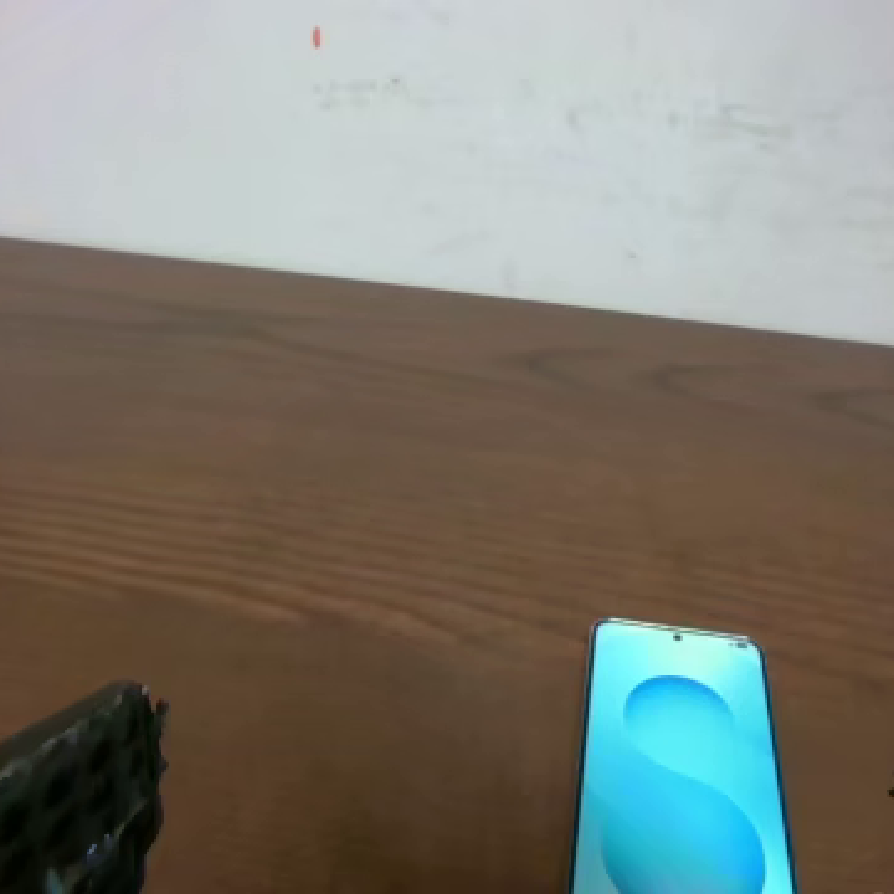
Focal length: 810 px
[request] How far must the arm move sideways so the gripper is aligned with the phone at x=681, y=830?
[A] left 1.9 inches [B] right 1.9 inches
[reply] [B] right 1.9 inches
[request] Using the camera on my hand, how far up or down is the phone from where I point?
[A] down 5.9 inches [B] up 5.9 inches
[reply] [A] down 5.9 inches
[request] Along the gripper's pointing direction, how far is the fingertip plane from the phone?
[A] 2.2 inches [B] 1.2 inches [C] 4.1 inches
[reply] [C] 4.1 inches
